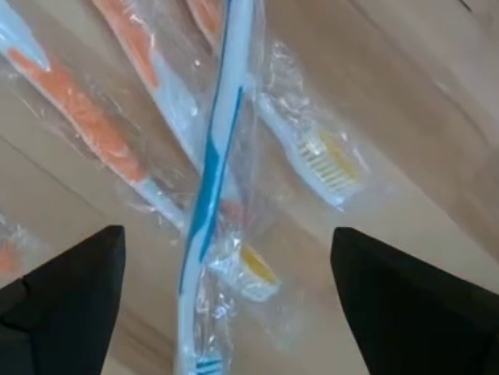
To center the blue toothbrush at (214, 169) on the tool axis, the gripper moves 0.002 m to the left and 0.006 m up.
Along where the gripper points, the separation between its tips and the blue toothbrush at (214, 169) is 0.038 m.
